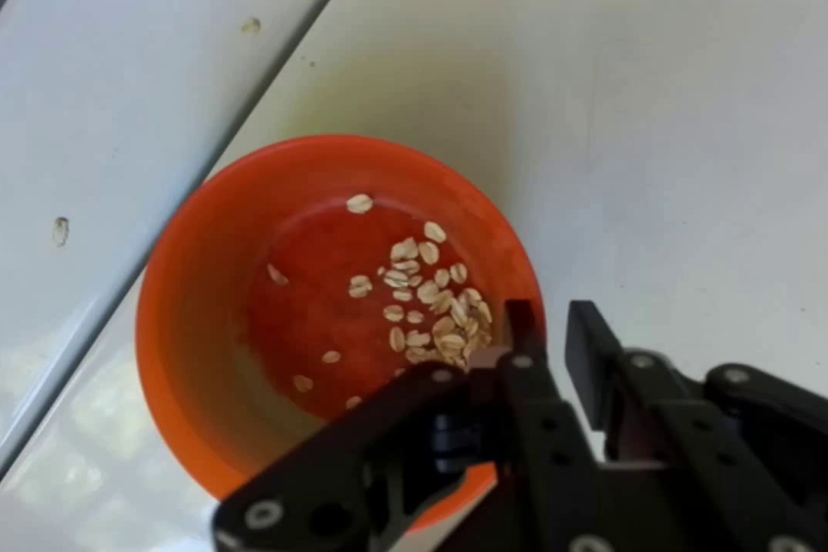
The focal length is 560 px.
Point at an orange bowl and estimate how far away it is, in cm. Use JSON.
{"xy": [237, 330], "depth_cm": 19.8}
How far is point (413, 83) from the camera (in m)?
0.213
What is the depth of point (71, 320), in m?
0.219
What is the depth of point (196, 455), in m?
0.162
